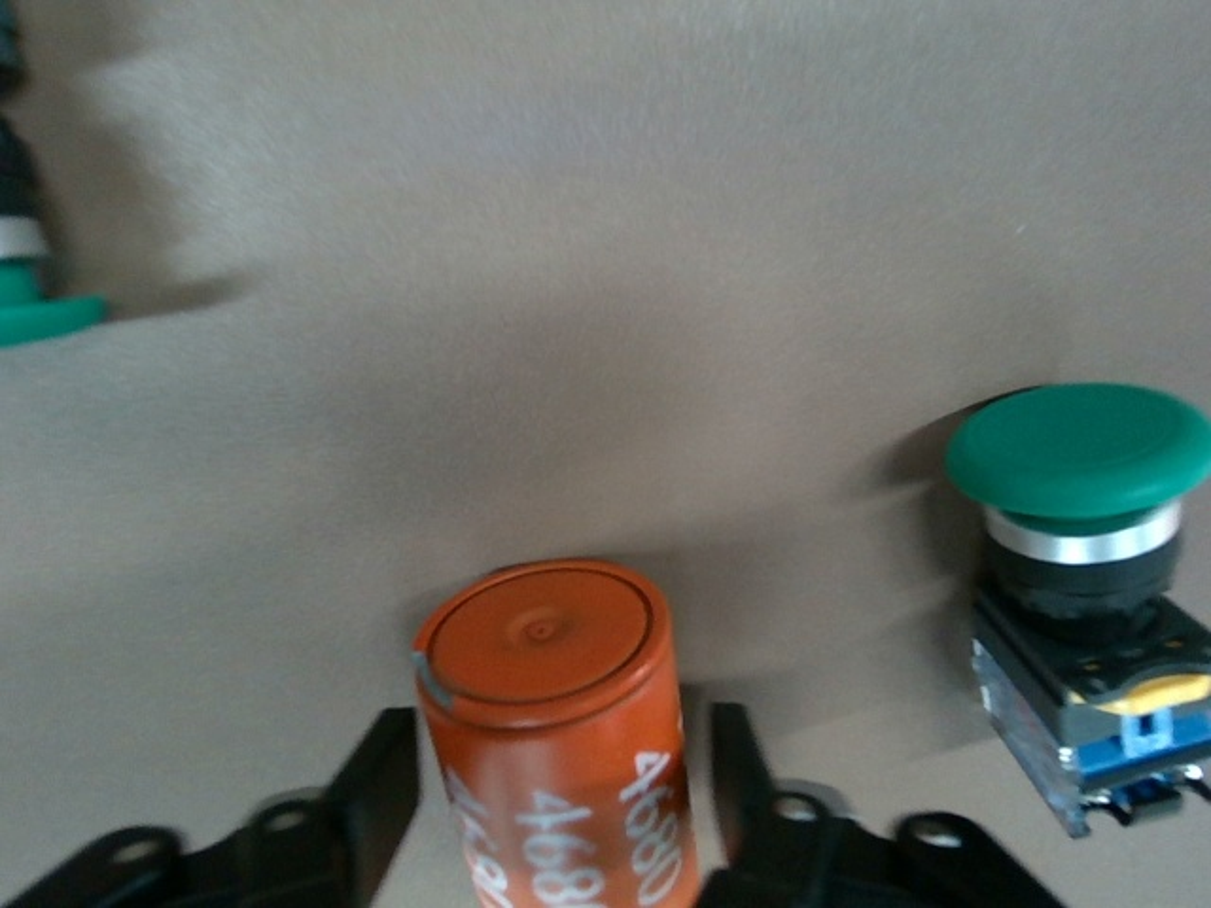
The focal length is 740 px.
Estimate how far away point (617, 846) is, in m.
0.12
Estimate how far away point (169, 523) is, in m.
0.14
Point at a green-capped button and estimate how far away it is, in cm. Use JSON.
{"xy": [1062, 453], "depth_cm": 11.8}
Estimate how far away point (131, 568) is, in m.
0.14
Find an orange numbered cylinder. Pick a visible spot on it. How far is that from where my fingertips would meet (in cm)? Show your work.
Where the fingertips would meet: at (565, 739), depth: about 16.4 cm
Orange numbered cylinder: at (544, 663), depth: about 12.1 cm
Ahead = object depth - fingertip depth = 12.1 - 16.4 = -4.3 cm
Right of the fingertips: about -0.1 cm
Down from the fingertips: about -2.9 cm
Distance = sqrt(ahead^2 + right^2 + down^2) = sqrt((-4.3)^2 + (-0.1)^2 + (-2.9)^2) = 5.2 cm
